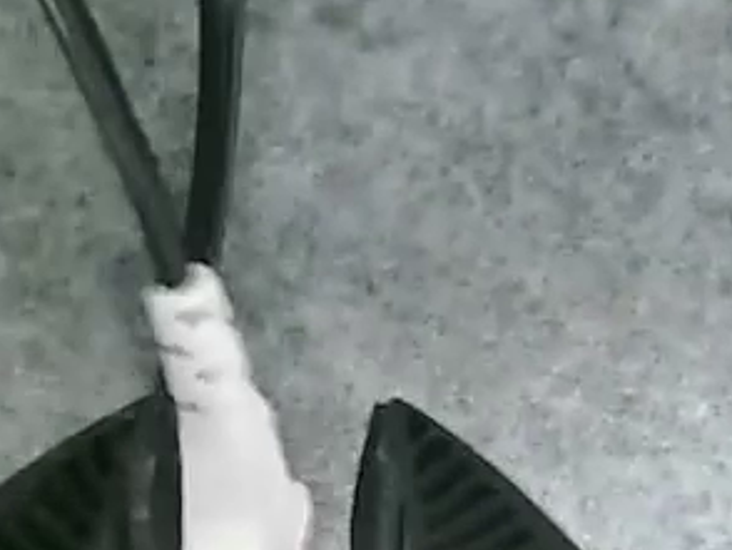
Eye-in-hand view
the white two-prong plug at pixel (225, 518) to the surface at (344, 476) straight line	28mm
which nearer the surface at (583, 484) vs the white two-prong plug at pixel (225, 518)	the white two-prong plug at pixel (225, 518)
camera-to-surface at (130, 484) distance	114mm
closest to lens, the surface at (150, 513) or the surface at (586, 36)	the surface at (150, 513)
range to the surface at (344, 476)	155mm
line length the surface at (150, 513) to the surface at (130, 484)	4mm
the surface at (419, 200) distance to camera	142mm
